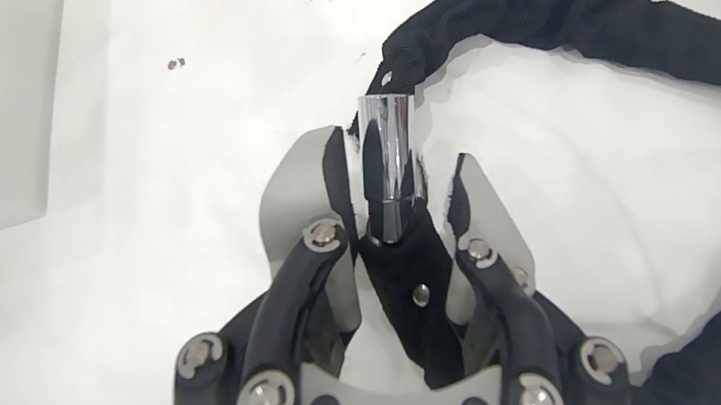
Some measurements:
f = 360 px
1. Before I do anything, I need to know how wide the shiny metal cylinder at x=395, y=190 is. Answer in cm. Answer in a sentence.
The shiny metal cylinder at x=395, y=190 has a width of 1.9 cm.
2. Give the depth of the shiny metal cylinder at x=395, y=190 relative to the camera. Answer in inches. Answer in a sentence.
The depth of the shiny metal cylinder at x=395, y=190 is 4.6 in.
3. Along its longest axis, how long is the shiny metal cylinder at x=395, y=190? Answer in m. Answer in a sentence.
The overall length of the shiny metal cylinder at x=395, y=190 works out to 0.049 m.
